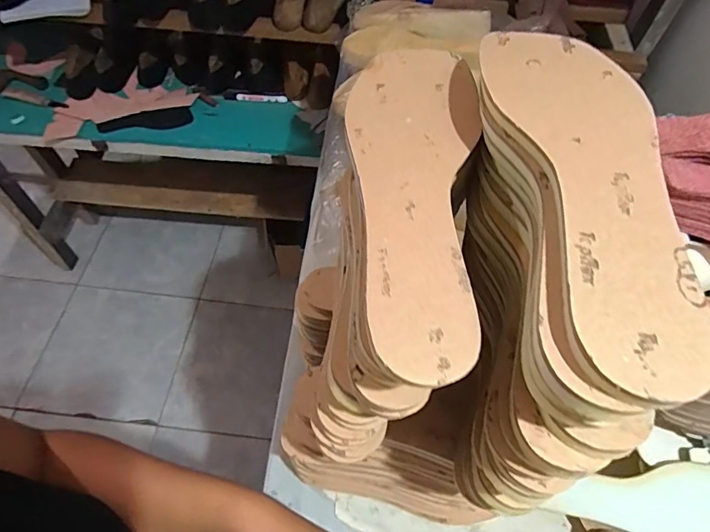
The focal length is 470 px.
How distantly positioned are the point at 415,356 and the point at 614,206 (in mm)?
111

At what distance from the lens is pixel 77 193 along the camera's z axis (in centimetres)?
149.0

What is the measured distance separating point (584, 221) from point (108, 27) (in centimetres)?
111.3

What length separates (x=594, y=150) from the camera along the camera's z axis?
23.0 centimetres

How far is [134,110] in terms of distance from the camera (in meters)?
1.132

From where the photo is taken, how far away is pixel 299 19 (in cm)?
94.4

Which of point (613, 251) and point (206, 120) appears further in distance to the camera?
point (206, 120)

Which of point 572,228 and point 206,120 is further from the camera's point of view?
point 206,120

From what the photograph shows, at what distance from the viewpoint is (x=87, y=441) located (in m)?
0.363

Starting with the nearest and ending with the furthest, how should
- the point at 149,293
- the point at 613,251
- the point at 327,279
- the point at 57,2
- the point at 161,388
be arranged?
the point at 613,251
the point at 327,279
the point at 57,2
the point at 161,388
the point at 149,293

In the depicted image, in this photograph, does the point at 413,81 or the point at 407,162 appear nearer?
the point at 407,162

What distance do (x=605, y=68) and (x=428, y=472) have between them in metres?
0.336

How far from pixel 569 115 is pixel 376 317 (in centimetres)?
15.0

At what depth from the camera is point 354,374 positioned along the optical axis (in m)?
0.255

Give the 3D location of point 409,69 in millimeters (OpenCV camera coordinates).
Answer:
(37, -134, 318)

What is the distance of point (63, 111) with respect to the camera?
1085 mm

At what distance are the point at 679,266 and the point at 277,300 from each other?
135.5 cm

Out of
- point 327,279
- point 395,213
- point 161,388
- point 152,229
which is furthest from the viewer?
point 152,229

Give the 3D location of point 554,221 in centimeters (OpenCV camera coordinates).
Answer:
(9.1, -2.0, 21.3)

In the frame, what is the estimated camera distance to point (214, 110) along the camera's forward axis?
1.113 m

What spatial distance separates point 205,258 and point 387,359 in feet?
4.922

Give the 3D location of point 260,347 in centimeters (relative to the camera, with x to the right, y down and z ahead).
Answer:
(-28.6, 24.8, 141.6)

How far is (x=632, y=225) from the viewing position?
20.2cm
